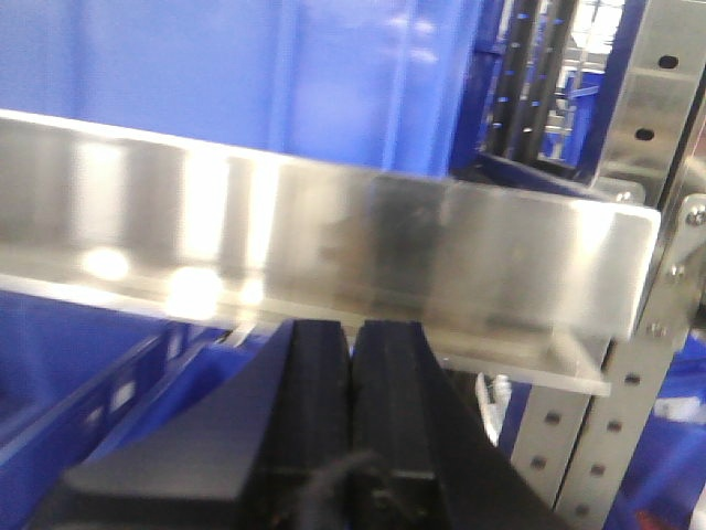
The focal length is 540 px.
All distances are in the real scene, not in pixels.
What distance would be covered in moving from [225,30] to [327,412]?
24.4 cm

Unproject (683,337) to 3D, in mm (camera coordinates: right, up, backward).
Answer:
(270, -76, -432)

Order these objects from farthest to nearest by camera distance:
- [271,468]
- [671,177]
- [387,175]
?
[671,177]
[387,175]
[271,468]

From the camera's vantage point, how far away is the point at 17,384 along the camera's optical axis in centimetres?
92.3

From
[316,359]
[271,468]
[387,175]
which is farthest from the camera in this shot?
[387,175]

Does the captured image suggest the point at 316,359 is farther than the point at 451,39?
No

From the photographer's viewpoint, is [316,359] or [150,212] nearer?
[316,359]

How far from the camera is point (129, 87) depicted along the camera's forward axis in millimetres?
308

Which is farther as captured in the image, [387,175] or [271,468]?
[387,175]

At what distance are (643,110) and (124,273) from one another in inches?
13.55

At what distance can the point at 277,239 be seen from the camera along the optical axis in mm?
289

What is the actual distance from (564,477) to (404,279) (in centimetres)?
32.4

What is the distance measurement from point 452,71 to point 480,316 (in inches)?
5.39

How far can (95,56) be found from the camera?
12.13 inches

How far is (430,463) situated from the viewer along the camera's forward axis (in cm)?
7.1

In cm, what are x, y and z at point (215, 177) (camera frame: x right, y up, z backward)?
(-6.4, 3.3, -27.9)

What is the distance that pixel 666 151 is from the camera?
0.369 metres

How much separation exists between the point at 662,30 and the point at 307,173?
25.8 centimetres

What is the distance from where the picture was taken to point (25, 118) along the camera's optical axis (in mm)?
286

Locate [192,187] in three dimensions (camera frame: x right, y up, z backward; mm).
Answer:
(-77, 28, -285)

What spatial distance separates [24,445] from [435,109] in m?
0.642

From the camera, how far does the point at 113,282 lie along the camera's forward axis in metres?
0.308

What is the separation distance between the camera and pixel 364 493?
71mm
